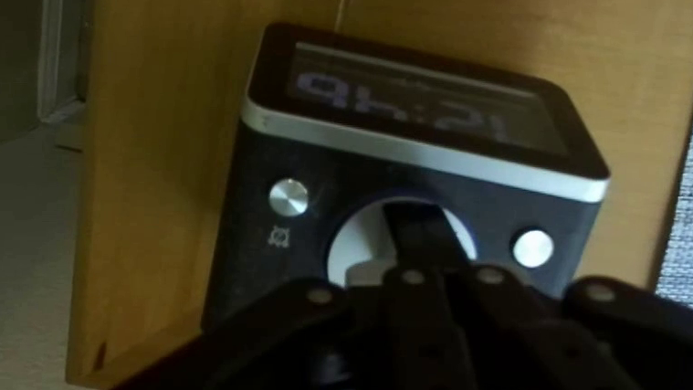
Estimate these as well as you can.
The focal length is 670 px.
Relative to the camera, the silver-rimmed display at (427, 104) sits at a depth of 0.189 meters.
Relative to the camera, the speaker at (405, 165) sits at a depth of 0.170 meters.
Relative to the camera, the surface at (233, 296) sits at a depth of 0.182 meters.
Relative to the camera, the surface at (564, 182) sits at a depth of 0.174 meters.
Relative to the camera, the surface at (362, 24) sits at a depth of 0.225 meters.
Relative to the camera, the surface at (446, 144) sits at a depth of 0.171 meters.
